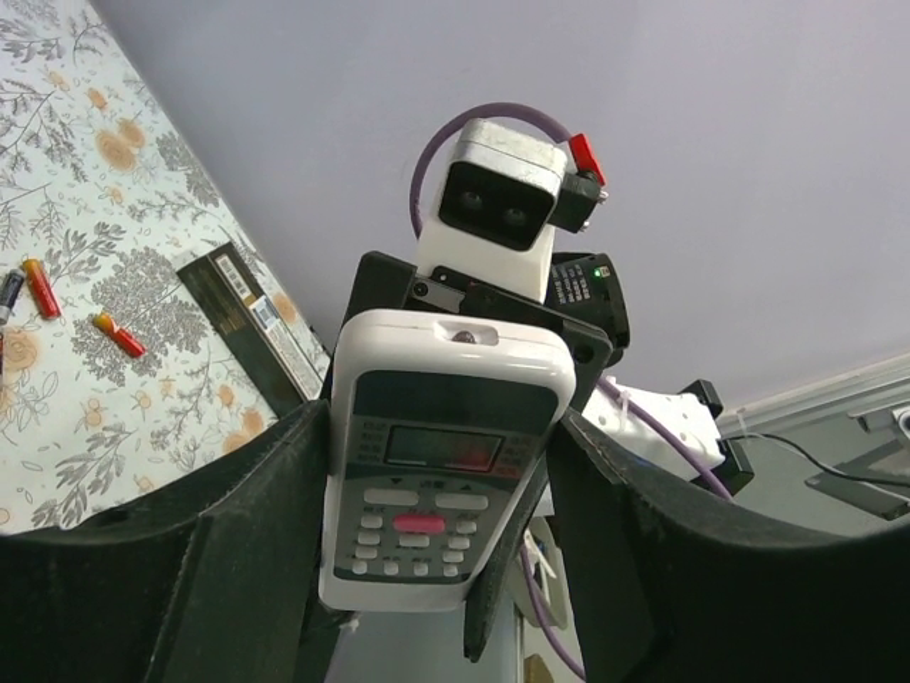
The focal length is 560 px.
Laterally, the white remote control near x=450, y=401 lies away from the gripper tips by 0.3 cm right.
